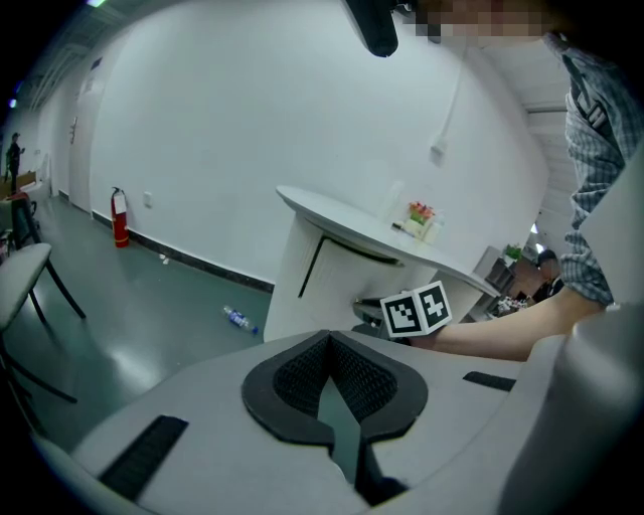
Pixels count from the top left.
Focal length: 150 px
Quick sanity check: the surface at 240,161 more than 40 centimeters out from the camera?
yes
Quick sanity check: the surface at 406,141 more than 31 centimeters out from the camera?
yes
Quick sanity check: the surface at 250,294 more than 200 centimeters out from the camera?
no
Quick sanity check: the surface at 232,343 more than 100 centimeters out from the camera?
no
